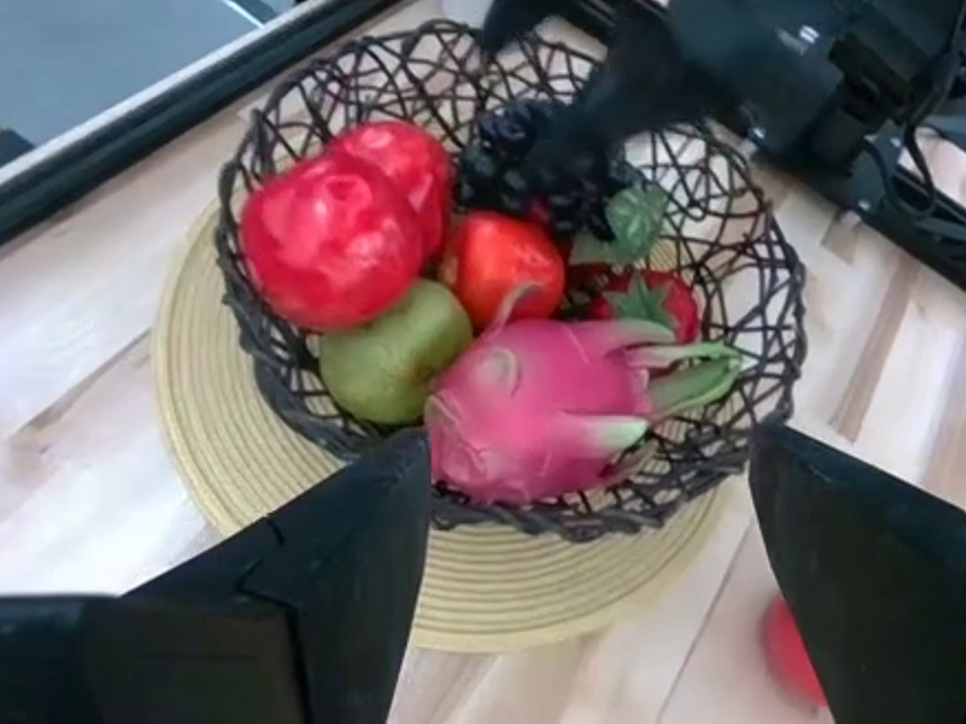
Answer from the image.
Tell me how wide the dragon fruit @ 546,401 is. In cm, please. 8
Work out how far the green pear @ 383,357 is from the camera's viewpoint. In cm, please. 35
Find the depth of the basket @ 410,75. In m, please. 0.43
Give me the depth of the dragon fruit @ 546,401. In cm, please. 32
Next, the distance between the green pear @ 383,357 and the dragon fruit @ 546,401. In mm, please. 86
